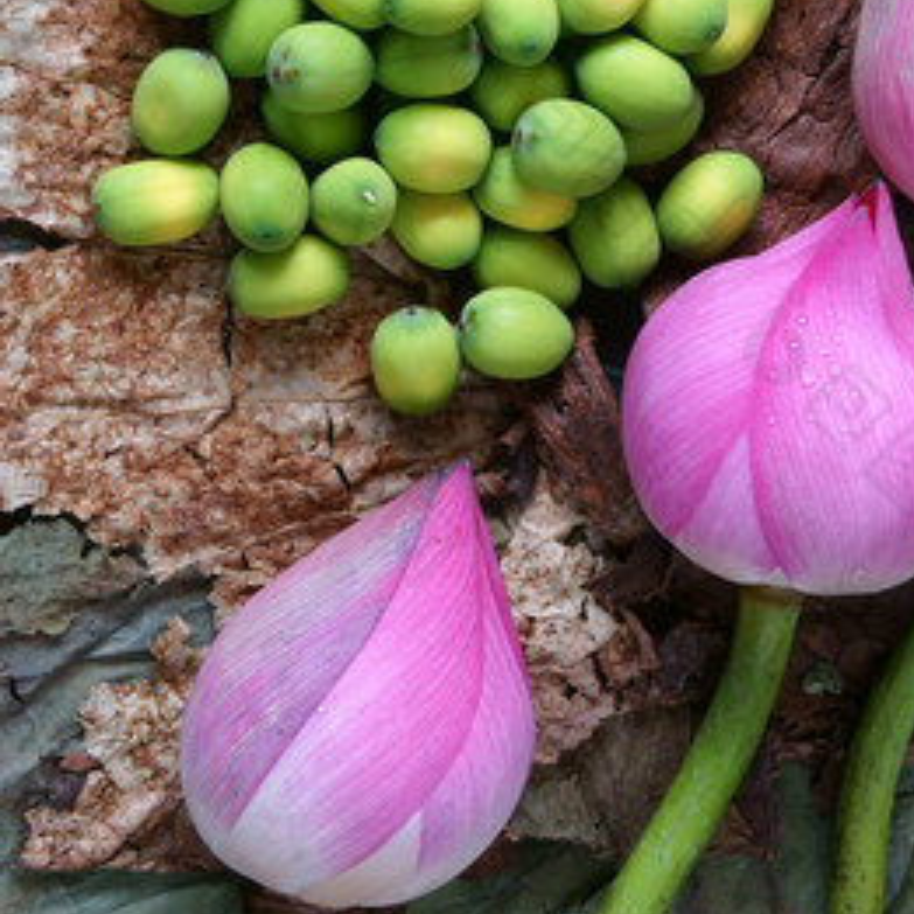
Less than 20 centimeters from the camera: is that where the pink lotus flower bud seen at [365, 709] is? (yes/no) -> no
Check whether the distance from the camera to the surface at [838, 667] is below 30 centimeters. (yes/no) -> no
What depth does the camera see the surface at [842, 432] at? Answer in a sentence. -> Relative to the camera, the surface at [842, 432] sits at a depth of 49.3 centimeters.
distance from camera to the surface at [215, 201]? Answer in a sentence. -> Measured from the camera, the surface at [215, 201] is 51.8 centimeters away.
How far back from the lens is the surface at [442, 407]? Answer in a sentence. -> The range from the camera to the surface at [442, 407] is 53.4 centimeters.
Measure the pink lotus flower bud seen at [365, 709] to the surface at [442, 407], straight line. Answer in a sentence. -> The distance from the pink lotus flower bud seen at [365, 709] to the surface at [442, 407] is 7.2 centimeters.
